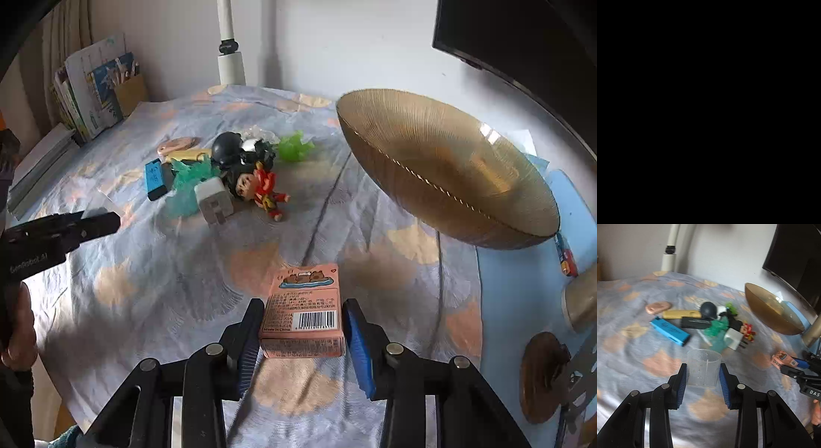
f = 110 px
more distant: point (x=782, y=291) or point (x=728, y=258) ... point (x=782, y=291)
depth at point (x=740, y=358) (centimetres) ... 18.7
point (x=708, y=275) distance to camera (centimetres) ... 40.8
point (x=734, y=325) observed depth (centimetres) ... 20.5
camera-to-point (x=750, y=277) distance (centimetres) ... 43.1
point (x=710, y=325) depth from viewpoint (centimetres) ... 21.3
